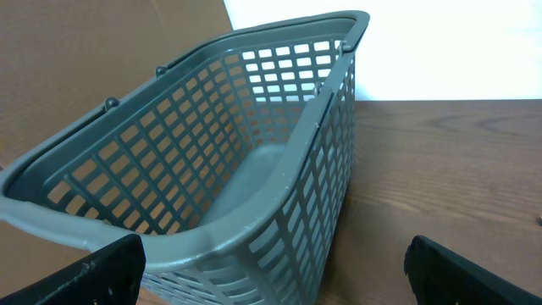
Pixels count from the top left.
the grey basket @ (x=201, y=164) lateral offset from jaws: 12 cm left
the grey basket @ (x=201, y=164) distance from viewpoint: 48 cm
